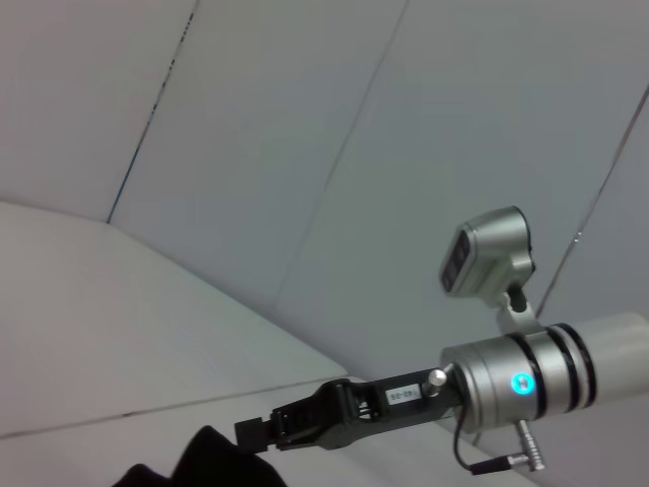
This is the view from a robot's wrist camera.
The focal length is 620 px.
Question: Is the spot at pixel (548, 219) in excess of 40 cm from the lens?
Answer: yes

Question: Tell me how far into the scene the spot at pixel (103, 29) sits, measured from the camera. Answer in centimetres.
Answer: 101.4 cm

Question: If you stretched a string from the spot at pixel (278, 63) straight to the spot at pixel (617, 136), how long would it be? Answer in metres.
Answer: 0.541 m

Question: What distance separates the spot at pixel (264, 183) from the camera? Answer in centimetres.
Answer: 104.5 cm

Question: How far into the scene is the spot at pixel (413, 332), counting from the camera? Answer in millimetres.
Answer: 912 mm

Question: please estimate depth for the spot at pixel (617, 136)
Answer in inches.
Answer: 32.0 in

